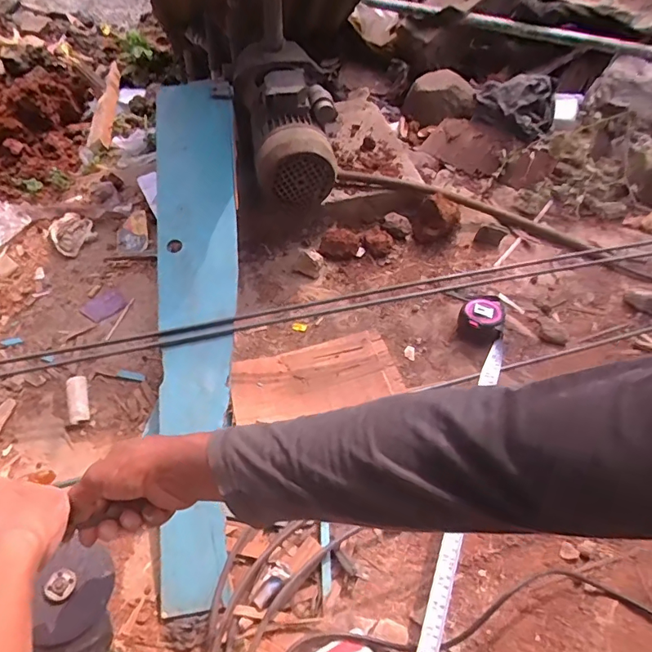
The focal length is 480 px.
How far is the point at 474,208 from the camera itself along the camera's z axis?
3.044 ft

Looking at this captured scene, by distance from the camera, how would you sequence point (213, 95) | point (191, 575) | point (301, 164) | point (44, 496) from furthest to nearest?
point (213, 95) → point (301, 164) → point (191, 575) → point (44, 496)

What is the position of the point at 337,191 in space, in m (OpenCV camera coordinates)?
(0.021, -0.251, 0.891)

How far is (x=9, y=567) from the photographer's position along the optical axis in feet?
0.964

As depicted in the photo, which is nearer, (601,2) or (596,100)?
(596,100)

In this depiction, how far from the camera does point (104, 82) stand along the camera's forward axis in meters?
1.327

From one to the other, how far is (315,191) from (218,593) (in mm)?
619

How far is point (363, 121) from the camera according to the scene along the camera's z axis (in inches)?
40.51

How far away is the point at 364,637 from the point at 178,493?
0.302 m

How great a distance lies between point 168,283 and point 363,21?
2.956ft

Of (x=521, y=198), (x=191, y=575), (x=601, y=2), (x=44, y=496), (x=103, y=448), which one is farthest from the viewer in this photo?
(x=601, y=2)

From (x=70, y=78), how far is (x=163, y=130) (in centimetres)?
64.1

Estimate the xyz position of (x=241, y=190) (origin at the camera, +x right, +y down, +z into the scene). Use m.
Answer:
(-0.149, -0.238, 0.839)

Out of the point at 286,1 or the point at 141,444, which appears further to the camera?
the point at 286,1

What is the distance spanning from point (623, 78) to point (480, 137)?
32.1cm

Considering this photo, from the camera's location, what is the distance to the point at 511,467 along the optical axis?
0.898 ft

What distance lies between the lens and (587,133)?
3.281 feet

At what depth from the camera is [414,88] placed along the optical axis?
1.133m

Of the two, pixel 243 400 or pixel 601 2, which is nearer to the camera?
pixel 243 400

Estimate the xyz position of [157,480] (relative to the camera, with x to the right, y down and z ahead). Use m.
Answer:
(-0.140, 0.129, 0.397)

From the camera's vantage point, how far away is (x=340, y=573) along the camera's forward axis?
0.573m

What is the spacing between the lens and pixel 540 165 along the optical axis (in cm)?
97.5

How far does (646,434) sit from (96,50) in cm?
166.5
